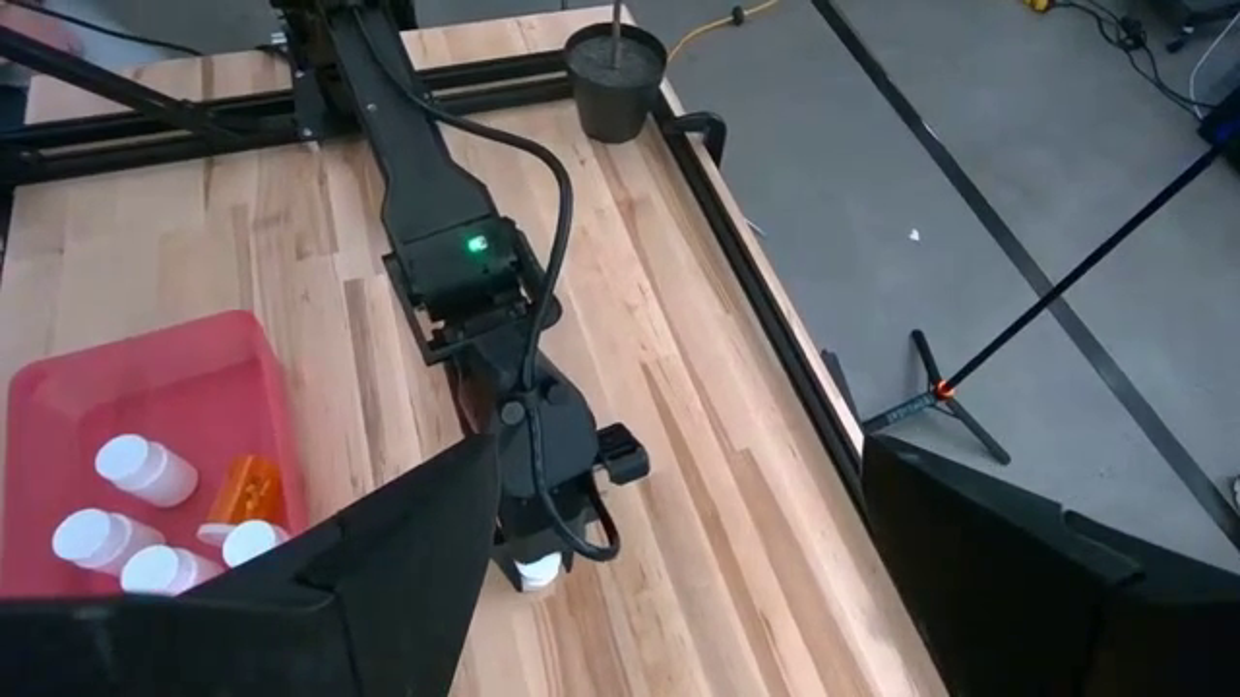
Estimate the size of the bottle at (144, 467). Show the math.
Actual size ≈ 7.6 cm
Edges: (103, 447), (193, 492)
Apparent size = √((193 − 103)² + (492 − 447)²) = 101 px
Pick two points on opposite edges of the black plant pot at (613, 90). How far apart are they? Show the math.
Actual size ≈ 10.2 cm
Edges: (570, 83), (659, 83)
Apparent size = 659 − 570 = 89 px
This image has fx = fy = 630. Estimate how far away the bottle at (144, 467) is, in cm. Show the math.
Distance = focal length × actual size / apparent size = 630 × 7.6 / 101 = 47.4 cm
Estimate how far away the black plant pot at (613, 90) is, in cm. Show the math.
Distance = focal length × actual size / apparent size = 630 × 10.2 / 89 = 72.2 cm
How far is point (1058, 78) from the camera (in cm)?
241.0
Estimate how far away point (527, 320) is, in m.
0.362
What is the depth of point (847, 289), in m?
1.795
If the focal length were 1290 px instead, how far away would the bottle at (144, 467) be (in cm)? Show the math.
Distance = focal length × actual size / apparent size = 1290 × 7.6 / 101 = 97.1 cm
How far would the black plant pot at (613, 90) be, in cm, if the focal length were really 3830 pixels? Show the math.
Distance = focal length × actual size / apparent size = 3830 × 10.2 / 89 = 438.9 cm
